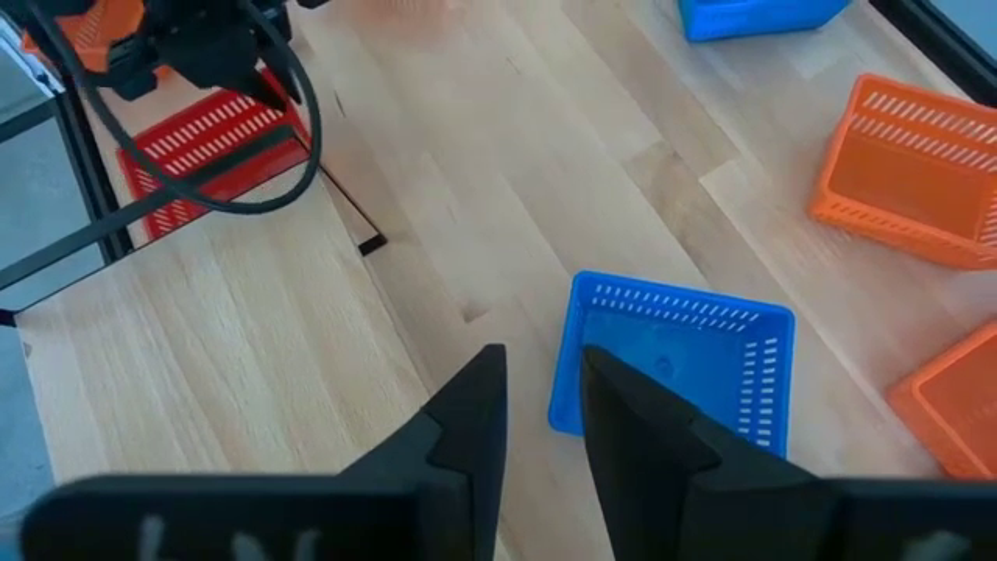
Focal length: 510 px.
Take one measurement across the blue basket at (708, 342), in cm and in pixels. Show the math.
Actual span ≈ 15.4 cm
Edge pixels: (561, 350), (790, 374)
Span in the image = √((790 − 561)² + (374 − 350)²) = 230 px
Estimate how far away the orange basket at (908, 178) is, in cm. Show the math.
Actual span ≈ 12.4 cm
Edge pixels: (900, 249), (943, 96)
Span in the image = √((943 − 900)² + (249 − 96)²) = 159 px
Depth = focal length × actual span / span in the image = 510 × 12.4 / 159 = 39.8 cm
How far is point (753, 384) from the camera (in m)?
0.374
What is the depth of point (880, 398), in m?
0.390
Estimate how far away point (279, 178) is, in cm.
30.8
